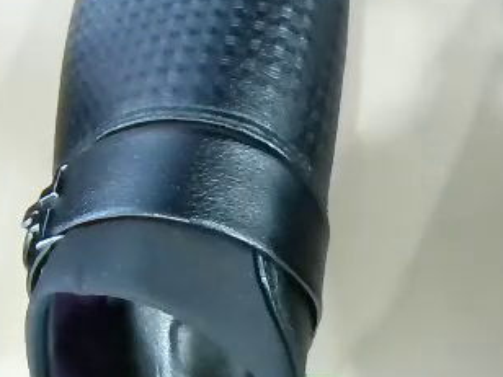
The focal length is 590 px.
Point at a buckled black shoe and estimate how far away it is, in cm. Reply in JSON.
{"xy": [177, 245], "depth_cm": 11.4}
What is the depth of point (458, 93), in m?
0.186
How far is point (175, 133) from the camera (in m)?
0.127
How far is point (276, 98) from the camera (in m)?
0.136
